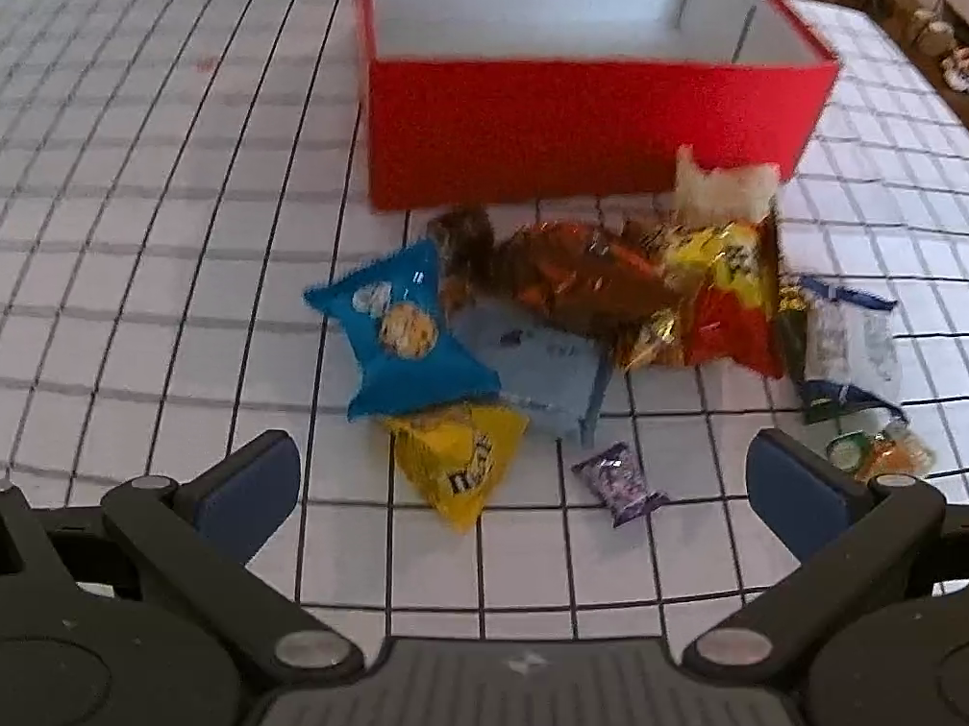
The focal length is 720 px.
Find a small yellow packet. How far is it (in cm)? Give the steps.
Pixel: (454, 455)
Edges: (395, 416), (500, 478)
Size in the image = √((500 - 395)² + (478 - 416)²) = 122 px
Actual size ≈ 5.3 cm
Distance from the camera = focal length · actual size / size in the image = 720 · 5.3 / 122 = 31.3 cm
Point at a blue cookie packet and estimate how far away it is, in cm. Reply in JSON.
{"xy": [385, 303], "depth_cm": 32.0}
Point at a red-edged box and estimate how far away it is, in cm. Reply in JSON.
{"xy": [619, 78], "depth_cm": 36.1}
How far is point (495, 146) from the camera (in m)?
0.385
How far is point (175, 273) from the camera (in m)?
0.362
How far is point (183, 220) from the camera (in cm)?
38.6
